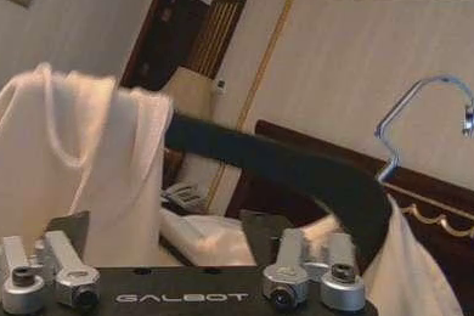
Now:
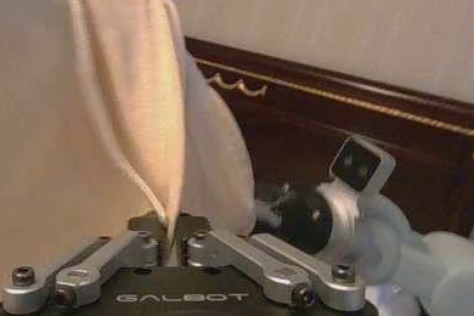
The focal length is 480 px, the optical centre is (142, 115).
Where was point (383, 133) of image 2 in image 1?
out of view
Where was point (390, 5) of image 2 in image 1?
out of view
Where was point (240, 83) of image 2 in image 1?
[441, 218]
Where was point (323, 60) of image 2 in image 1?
out of view
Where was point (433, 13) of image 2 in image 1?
out of view
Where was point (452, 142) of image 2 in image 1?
out of view
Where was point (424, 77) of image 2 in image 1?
out of view
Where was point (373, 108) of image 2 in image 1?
out of view
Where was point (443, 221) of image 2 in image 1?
out of view
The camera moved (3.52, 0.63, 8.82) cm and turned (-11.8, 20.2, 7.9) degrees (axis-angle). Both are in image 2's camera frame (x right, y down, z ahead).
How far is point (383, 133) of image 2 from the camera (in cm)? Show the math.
Match in image 1: out of view, so can't triangulate
Depth ≈ 161.1 cm
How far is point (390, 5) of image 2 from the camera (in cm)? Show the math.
Match in image 1: out of view, so can't triangulate
Depth ≈ 167.6 cm
